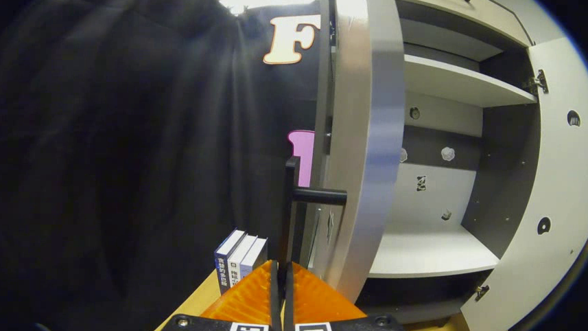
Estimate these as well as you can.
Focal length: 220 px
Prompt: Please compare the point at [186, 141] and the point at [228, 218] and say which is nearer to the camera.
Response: The point at [186, 141]

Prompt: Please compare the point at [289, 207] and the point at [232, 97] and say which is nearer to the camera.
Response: The point at [289, 207]

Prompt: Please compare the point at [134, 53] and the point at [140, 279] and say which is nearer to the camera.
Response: The point at [134, 53]

